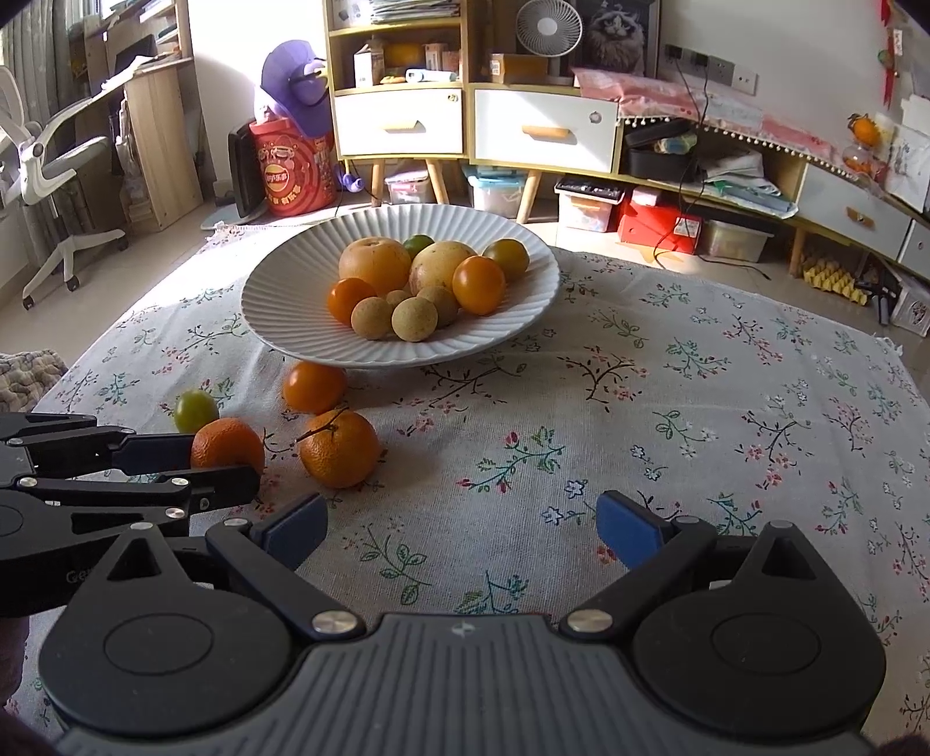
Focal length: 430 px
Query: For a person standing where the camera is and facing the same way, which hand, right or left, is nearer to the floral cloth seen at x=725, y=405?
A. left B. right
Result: B
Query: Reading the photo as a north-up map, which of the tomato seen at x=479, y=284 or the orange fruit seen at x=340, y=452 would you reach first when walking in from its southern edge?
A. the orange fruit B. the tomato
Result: A
